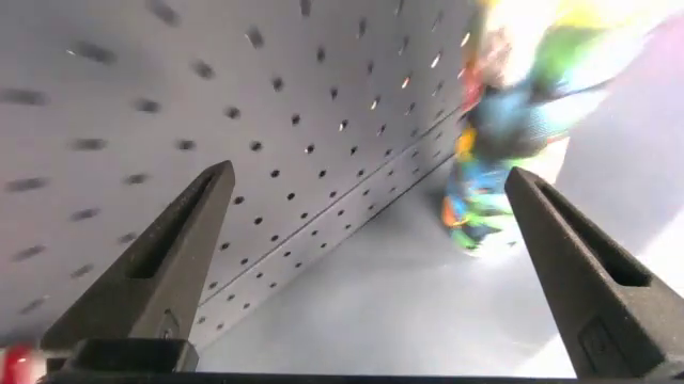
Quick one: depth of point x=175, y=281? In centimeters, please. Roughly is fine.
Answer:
9
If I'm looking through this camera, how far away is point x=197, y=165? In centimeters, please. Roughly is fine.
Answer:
17
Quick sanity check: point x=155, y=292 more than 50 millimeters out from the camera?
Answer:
Yes.
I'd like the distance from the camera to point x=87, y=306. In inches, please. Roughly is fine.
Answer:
3
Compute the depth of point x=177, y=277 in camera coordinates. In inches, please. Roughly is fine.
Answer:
3
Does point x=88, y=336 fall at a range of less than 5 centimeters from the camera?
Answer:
No.
